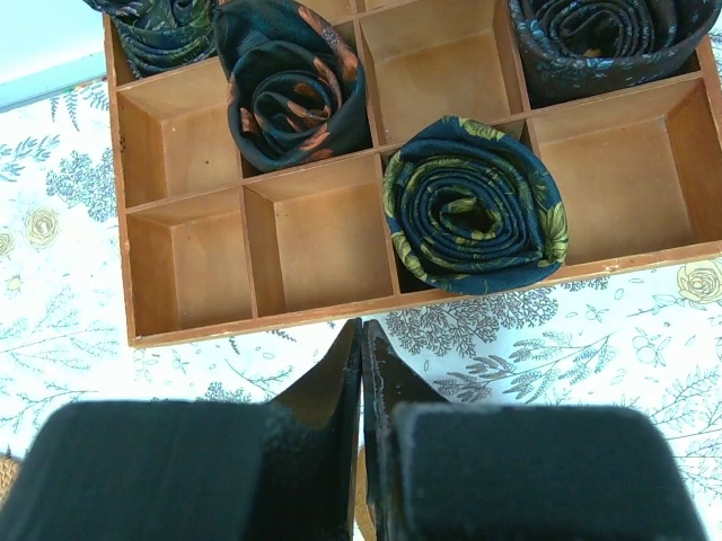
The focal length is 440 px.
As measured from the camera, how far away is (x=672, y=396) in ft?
0.81

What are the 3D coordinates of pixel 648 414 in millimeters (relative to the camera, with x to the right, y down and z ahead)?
(161, 79, 249)

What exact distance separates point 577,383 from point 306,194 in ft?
0.68

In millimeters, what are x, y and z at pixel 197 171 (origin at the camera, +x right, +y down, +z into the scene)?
(-122, -76, 322)

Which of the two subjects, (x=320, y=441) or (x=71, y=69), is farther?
(x=71, y=69)

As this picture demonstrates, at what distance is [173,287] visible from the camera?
315mm

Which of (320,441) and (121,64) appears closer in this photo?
(320,441)

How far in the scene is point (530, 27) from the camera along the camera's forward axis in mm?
214

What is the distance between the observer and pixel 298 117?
10.32 inches

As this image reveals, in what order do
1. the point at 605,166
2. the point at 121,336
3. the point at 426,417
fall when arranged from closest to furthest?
1. the point at 426,417
2. the point at 605,166
3. the point at 121,336

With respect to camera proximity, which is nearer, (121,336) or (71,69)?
(121,336)

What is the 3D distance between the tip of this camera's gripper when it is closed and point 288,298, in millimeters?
155

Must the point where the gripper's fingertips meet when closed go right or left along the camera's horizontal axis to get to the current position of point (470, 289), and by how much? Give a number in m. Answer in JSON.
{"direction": "right", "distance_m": 0.053}

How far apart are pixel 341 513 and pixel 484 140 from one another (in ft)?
0.61

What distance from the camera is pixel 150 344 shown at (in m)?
0.27

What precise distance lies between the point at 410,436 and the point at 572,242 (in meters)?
0.26

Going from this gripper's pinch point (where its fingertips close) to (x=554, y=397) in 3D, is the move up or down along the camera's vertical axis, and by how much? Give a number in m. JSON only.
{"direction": "down", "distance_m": 0.054}

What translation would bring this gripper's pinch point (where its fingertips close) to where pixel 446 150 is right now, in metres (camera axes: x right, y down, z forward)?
(0.043, -0.084, 0.080)

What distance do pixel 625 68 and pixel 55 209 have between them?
1.320ft

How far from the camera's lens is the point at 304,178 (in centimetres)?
26.9

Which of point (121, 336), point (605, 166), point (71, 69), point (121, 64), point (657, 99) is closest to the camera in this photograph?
point (657, 99)

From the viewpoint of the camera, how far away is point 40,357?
0.34 metres

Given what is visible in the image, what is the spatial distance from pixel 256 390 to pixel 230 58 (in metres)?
0.21

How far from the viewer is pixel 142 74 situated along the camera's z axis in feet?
0.98

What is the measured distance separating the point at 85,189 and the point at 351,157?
0.776 ft

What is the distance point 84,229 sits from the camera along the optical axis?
345mm

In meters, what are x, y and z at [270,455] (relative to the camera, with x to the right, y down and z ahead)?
(-0.007, 0.013, 0.032)
